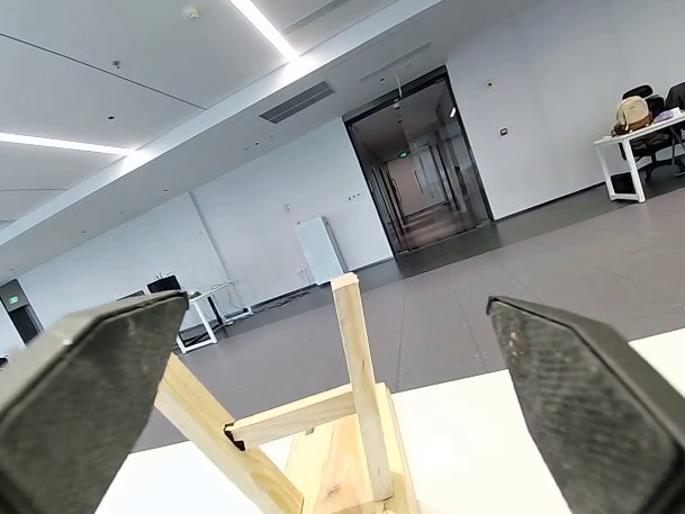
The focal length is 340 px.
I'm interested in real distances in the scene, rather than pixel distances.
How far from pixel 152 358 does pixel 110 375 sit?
0.013 meters

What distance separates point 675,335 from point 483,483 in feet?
0.969

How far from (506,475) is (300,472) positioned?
0.217 metres

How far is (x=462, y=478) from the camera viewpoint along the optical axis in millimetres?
307

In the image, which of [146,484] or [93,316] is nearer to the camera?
[93,316]

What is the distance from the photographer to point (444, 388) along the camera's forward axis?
0.462m

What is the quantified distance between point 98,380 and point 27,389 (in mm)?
13

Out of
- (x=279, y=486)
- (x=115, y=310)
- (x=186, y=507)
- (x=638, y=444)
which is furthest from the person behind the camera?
(x=186, y=507)

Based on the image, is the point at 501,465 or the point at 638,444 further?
the point at 501,465

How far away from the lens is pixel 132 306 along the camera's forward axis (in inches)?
2.89

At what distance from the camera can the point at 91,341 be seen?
6.1 cm

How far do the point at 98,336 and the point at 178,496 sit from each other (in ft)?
1.693

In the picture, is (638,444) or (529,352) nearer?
(638,444)

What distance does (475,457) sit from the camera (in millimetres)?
326

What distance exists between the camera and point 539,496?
26.4 centimetres

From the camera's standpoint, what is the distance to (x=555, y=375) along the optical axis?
0.066 meters

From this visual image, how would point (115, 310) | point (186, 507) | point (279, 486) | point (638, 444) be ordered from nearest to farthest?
point (638, 444) → point (115, 310) → point (279, 486) → point (186, 507)

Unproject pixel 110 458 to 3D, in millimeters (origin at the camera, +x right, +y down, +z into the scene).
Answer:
(-45, 39, 63)

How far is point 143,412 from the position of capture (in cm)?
7.3

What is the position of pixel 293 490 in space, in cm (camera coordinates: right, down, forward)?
(-4.8, 22.9, 32.2)

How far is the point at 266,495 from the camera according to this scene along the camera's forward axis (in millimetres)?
282

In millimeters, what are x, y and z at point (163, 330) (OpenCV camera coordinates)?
(-44, 18, 83)
